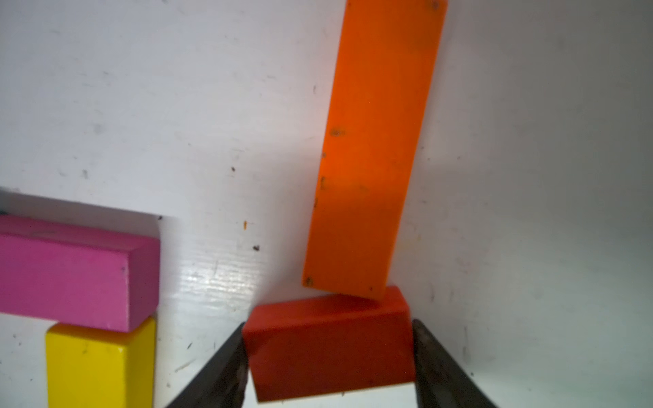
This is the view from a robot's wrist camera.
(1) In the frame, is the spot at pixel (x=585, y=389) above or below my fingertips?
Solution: The spot at pixel (x=585, y=389) appears below the fingertips in the frame.
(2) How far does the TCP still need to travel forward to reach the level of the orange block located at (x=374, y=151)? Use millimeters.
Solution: About 8 millimeters, forward only.
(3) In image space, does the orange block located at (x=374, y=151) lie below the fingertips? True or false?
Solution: False.
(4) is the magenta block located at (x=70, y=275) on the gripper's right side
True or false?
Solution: False
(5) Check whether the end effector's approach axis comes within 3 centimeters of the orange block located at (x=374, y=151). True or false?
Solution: False
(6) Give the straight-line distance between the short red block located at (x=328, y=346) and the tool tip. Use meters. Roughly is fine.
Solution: I'd put it at 0.02 meters.
